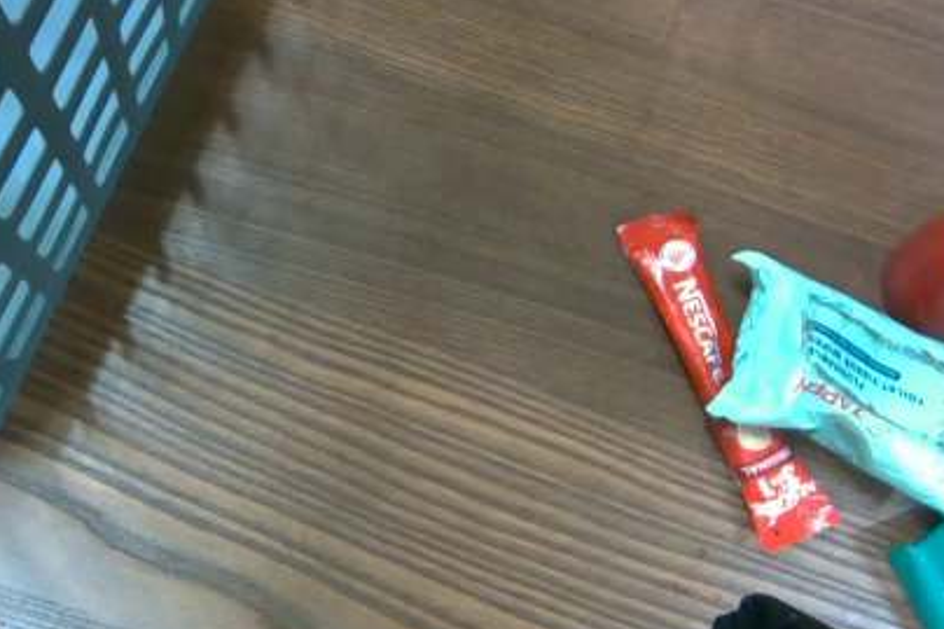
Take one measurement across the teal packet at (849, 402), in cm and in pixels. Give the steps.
Physical span ~ 6.1 cm
Edges: (829, 448), (887, 318)
Apparent span = sqrt((887 - 829)**2 + (448 - 318)**2) = 142 px
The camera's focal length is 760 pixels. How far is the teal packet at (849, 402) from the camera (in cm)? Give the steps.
Depth = focal length * physical span / apparent span = 760 * 6.1 / 142 = 32.6 cm
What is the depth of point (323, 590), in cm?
31.2
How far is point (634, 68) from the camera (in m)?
0.356
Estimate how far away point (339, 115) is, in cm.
34.4
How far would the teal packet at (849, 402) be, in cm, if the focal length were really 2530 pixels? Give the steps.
Depth = focal length * physical span / apparent span = 2530 * 6.1 / 142 = 108.7 cm
